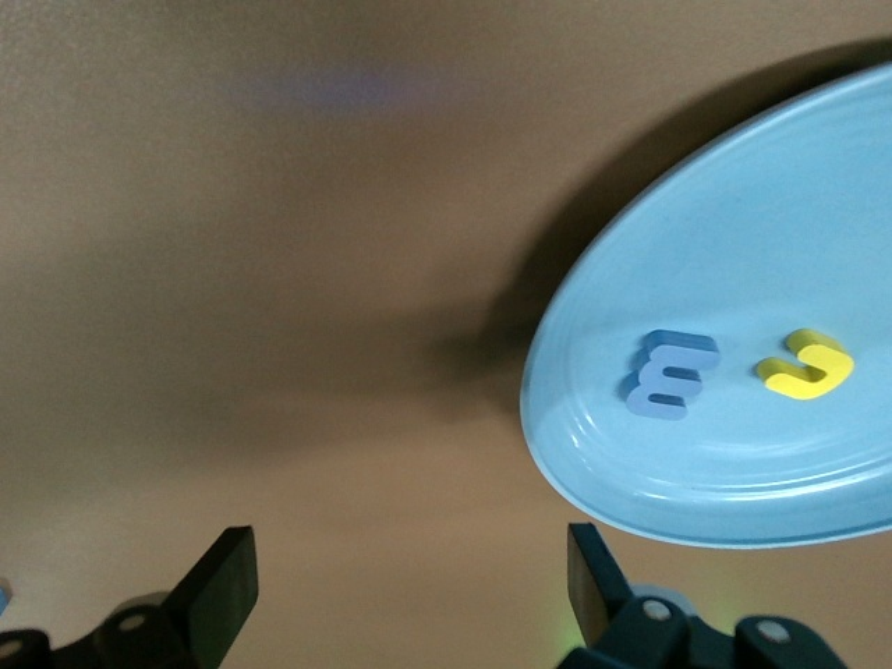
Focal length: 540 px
Query: Measured from the gripper's fingertips, which is closer: the blue letter @ (671, 374) or the sky blue plate @ (836, 211)?
Result: the blue letter
Query: If the robot picked up the yellow letter @ (807, 364), would it need to carry it left or right to reach the blue letter @ (671, 374)?
Result: left
Query: Down or up in the image: which way moves the gripper toward the yellow letter @ (807, 364)?
Result: up
